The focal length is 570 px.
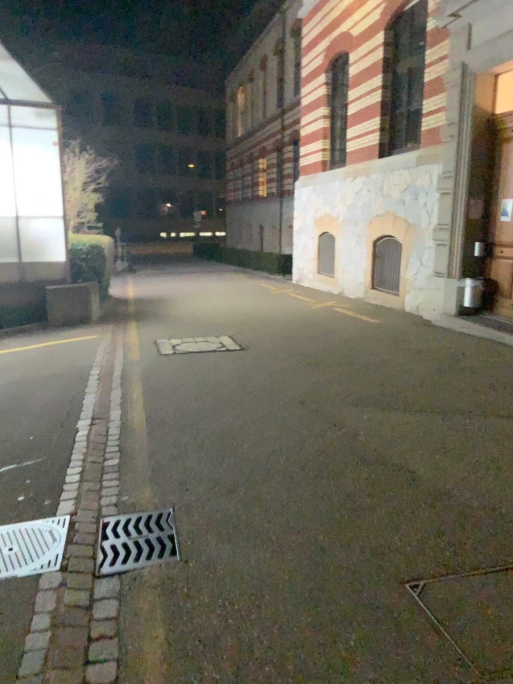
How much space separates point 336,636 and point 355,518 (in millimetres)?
891

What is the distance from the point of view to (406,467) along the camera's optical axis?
11.7ft

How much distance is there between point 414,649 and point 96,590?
1313mm

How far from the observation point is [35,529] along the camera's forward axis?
9.53 feet

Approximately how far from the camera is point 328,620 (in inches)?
86.7

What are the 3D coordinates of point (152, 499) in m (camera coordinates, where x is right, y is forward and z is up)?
(-0.59, 3.25, -0.94)

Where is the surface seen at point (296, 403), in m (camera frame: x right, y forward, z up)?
(0.36, 4.97, -0.60)

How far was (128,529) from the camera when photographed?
2928 millimetres

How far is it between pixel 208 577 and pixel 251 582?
194 mm

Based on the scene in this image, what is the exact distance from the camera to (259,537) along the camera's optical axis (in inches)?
111

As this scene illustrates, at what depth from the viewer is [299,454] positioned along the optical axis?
383 cm

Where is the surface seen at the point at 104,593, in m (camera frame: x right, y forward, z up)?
(-0.64, 2.43, -1.10)

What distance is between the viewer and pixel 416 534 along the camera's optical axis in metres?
2.79

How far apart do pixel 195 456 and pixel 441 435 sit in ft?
5.74

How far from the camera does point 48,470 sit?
143 inches

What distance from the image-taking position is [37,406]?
4.88 metres
